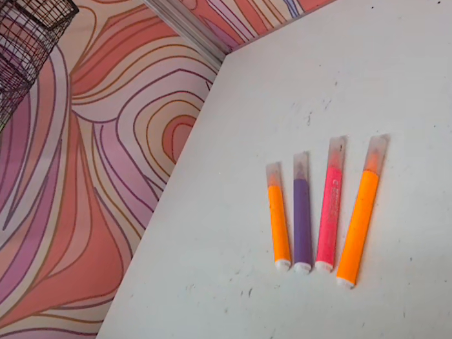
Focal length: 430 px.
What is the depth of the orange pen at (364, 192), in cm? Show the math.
True size ≈ 13.3 cm
Edge pixels: (344, 286), (378, 135)
Size in the image = √((378 - 344)² + (286 - 135)²) = 155 px
Distance = focal length · true size / size in the image = 430 · 13.3 / 155 = 36.9 cm
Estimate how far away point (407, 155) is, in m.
0.382
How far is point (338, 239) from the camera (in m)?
0.386
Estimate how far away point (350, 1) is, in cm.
60.7
